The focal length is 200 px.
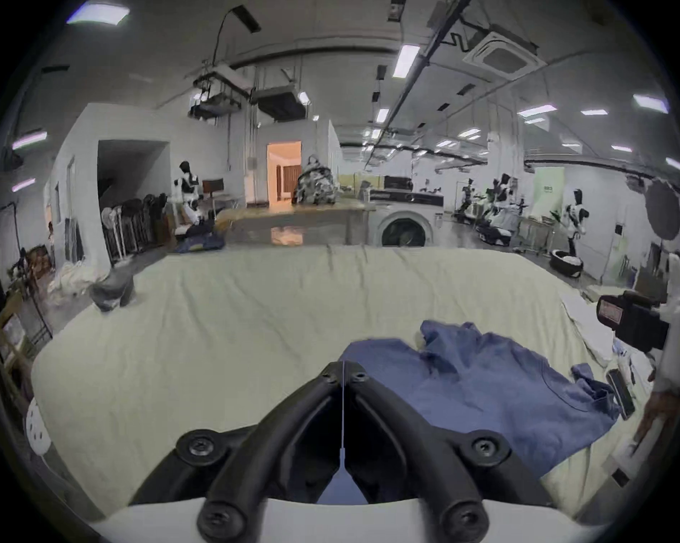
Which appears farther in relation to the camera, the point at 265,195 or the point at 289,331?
the point at 265,195

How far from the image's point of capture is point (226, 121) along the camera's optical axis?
4.38 metres

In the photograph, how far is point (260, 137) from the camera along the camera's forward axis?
5305 mm

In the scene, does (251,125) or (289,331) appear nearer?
(289,331)

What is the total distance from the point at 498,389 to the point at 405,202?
52.90 inches

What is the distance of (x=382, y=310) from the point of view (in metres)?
0.47

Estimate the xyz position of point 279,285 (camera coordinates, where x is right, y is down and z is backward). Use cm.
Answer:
(-17.4, 4.0, -57.0)

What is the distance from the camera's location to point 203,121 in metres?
3.74

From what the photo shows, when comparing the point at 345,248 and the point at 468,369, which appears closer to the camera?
the point at 468,369

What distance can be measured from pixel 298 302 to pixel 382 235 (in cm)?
116.0

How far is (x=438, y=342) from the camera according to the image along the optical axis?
342mm

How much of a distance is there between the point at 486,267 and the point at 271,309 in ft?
2.71

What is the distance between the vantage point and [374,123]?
20.701ft

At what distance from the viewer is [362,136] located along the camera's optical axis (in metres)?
6.60

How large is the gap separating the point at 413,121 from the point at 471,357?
864.4 cm

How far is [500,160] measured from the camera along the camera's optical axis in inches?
174.12

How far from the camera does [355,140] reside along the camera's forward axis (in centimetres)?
669.2

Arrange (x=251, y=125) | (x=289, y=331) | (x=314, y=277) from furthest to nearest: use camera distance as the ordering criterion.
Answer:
(x=251, y=125), (x=314, y=277), (x=289, y=331)

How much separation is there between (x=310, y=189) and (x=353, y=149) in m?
7.03

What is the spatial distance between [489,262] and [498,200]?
3933 millimetres

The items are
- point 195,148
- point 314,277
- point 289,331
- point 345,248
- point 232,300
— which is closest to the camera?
point 289,331

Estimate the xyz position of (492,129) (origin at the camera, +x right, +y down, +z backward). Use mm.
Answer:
(4889, -4596, -4257)

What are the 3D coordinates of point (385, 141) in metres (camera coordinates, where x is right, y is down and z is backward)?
(1.719, -4.936, -6.596)
